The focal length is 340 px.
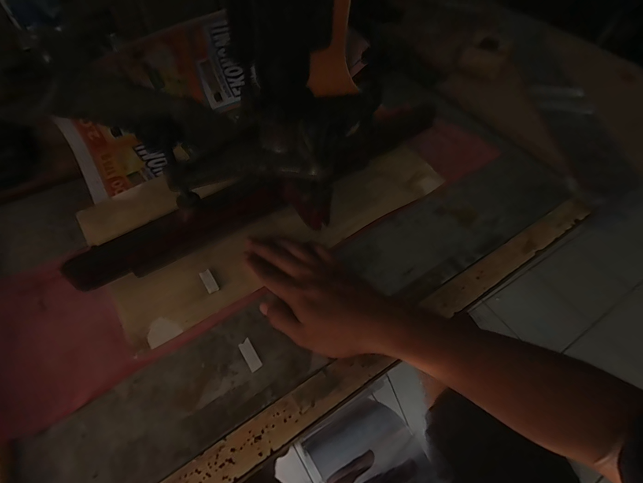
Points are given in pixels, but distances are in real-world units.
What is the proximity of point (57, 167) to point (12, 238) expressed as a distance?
0.397ft

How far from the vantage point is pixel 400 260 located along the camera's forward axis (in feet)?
1.347

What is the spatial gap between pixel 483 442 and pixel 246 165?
0.538 meters

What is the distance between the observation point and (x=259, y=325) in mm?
351

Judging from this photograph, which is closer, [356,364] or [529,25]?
[356,364]

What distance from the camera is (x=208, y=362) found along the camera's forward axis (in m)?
0.332

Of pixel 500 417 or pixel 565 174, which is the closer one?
pixel 500 417

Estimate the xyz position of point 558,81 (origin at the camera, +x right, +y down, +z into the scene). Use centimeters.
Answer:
(58.3, -39.4, 83.5)

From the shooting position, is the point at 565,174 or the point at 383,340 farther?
the point at 565,174

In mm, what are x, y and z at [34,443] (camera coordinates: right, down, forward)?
(-240, 169, 284)

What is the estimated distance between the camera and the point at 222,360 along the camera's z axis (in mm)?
333

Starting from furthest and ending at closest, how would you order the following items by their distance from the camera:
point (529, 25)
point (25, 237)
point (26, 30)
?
point (529, 25) > point (26, 30) > point (25, 237)

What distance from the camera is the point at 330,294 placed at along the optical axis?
33.1 cm

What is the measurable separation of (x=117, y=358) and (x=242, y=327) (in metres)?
0.122

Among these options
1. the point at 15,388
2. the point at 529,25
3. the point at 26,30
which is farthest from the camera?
the point at 529,25

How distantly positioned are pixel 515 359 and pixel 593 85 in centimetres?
86.2

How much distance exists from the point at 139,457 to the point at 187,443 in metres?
0.039

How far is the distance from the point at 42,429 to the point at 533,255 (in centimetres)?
55.0

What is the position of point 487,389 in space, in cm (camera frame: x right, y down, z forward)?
(15.7, 14.0, 32.1)

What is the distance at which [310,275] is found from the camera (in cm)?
35.2

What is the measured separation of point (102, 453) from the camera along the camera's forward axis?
0.936 ft

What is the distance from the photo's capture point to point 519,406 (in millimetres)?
318

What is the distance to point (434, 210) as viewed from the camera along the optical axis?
0.459 metres
